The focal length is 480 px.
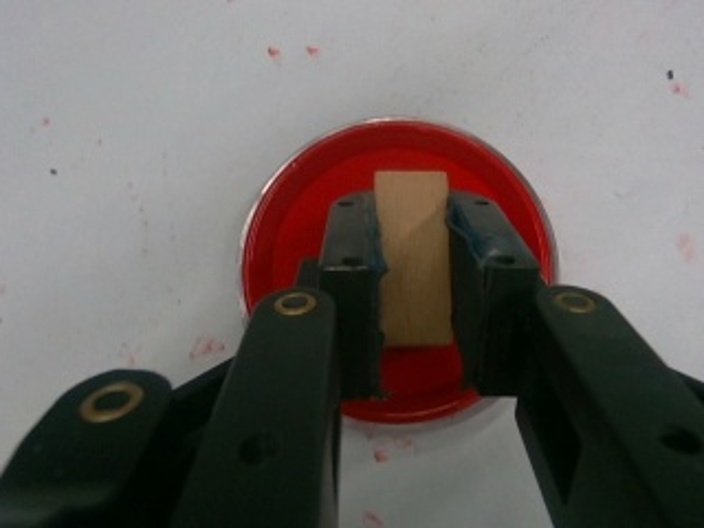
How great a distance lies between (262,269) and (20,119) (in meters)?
0.10

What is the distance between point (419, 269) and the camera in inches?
4.06

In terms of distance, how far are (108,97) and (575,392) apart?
5.98 inches

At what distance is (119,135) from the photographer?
14.7 centimetres

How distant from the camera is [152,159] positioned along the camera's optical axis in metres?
0.14

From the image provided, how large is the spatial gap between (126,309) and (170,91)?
6.6 cm

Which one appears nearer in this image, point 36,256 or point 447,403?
point 447,403

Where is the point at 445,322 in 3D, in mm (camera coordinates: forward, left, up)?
(102, -20, -13)

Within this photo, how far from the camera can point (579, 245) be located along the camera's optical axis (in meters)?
0.13

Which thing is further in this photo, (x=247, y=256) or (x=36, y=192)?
(x=36, y=192)

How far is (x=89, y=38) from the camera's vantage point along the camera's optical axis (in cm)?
15.5

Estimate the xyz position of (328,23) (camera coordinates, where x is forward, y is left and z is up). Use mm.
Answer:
(148, 7, 74)

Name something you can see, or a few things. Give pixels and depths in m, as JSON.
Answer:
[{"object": "small tan wooden block", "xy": [412, 258], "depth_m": 0.103}]

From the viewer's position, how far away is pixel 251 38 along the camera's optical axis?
149mm

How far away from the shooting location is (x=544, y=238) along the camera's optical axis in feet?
0.37

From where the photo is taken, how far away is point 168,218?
0.462 ft

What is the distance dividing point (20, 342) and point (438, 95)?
13.7 cm
